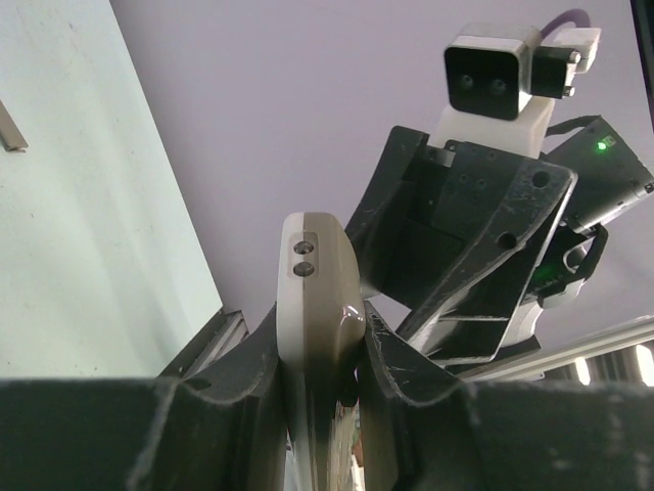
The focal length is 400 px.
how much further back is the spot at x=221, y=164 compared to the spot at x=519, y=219 61.2 cm.
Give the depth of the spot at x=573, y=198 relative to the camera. 24.6 cm.
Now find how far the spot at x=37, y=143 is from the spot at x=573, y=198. 47.7 cm.
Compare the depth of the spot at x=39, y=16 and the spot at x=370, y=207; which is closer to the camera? The spot at x=370, y=207.
